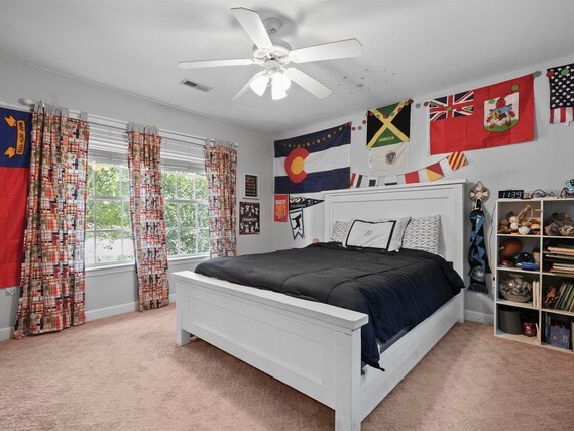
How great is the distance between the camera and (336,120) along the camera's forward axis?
4246mm

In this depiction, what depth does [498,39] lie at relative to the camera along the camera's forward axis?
231cm

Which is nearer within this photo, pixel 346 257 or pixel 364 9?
pixel 364 9

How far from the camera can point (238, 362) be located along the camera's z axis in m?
2.20

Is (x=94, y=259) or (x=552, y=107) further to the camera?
(x=94, y=259)

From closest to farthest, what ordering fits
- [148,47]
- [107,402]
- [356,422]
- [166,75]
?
[356,422] < [107,402] < [148,47] < [166,75]

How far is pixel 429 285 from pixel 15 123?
3809 millimetres

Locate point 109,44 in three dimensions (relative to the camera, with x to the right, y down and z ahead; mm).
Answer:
(-1441, -1387, 2476)

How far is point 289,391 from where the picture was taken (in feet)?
6.03

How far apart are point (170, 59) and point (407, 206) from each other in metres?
2.81

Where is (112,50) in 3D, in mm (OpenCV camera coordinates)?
(-1470, -1389, 2569)

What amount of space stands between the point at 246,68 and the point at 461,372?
3.03 metres

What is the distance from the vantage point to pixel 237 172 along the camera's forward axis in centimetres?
453

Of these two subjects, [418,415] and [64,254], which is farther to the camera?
[64,254]

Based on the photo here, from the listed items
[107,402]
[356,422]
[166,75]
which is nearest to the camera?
[356,422]

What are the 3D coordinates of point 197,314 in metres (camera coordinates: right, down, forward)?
(-0.71, 0.79, 2.39)

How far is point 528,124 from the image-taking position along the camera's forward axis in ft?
8.95

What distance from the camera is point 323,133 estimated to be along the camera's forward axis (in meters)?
4.38

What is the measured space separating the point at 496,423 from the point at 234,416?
139 centimetres

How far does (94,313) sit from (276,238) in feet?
8.72

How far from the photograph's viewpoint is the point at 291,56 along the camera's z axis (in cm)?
203

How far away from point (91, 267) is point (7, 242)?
2.35 feet

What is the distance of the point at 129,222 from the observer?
356cm
